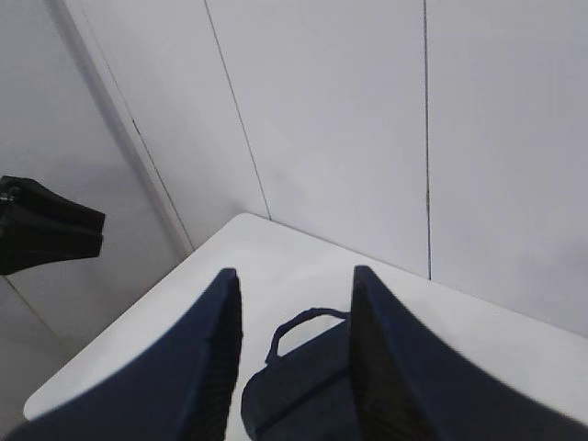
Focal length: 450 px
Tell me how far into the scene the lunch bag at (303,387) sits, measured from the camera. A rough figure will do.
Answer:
56 cm.
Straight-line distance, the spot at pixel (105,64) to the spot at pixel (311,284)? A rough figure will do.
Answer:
71 cm.
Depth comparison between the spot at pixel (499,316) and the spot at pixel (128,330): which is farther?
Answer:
The spot at pixel (128,330).
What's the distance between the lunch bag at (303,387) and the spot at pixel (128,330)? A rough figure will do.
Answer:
49 cm.
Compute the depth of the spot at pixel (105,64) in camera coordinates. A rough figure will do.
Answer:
108 cm.
